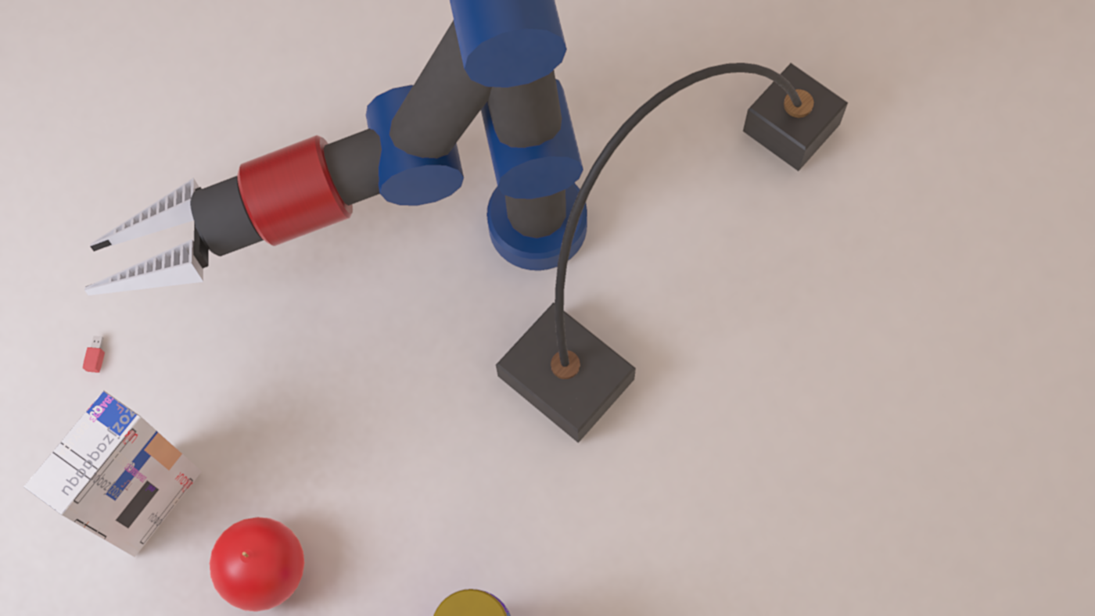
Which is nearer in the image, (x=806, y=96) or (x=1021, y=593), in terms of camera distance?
(x=1021, y=593)

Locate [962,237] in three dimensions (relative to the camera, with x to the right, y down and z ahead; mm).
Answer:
(383, -65, 1226)

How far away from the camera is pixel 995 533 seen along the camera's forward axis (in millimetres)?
1128

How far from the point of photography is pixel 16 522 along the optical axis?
1153 mm

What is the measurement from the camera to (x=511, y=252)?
3.929 ft

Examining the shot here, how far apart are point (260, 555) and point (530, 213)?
0.364 m

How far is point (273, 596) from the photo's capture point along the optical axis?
1073 mm

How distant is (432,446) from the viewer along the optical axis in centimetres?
116.7

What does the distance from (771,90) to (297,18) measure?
47.6 centimetres

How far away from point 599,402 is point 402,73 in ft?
1.307

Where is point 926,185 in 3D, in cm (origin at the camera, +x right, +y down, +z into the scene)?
(35.5, -11.5, 124.6)

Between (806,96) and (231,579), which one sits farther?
(806,96)

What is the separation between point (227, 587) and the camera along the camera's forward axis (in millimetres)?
1068

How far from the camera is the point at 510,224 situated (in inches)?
47.40

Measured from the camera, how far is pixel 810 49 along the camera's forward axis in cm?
130.1

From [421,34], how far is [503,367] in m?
0.373

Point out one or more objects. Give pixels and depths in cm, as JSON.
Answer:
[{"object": "box", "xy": [114, 475], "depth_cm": 102.0}]

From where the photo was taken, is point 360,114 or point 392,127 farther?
point 360,114
